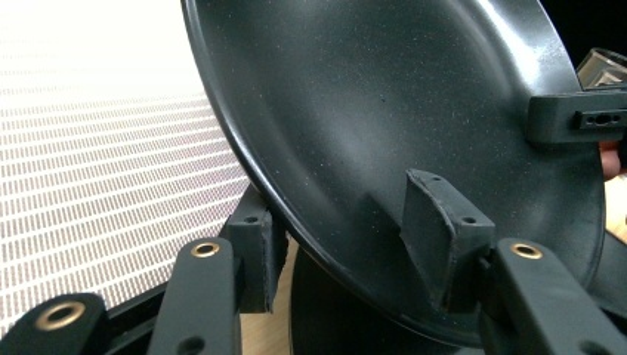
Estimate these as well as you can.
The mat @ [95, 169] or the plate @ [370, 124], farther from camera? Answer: mat
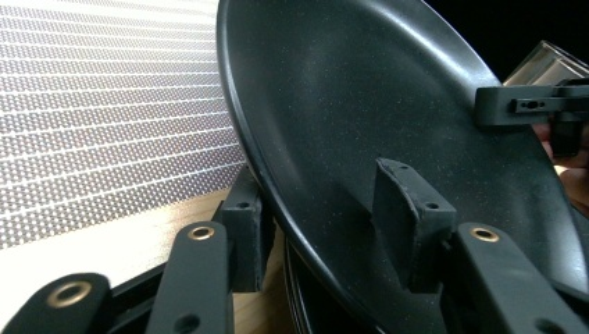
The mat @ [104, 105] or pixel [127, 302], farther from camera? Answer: mat @ [104, 105]
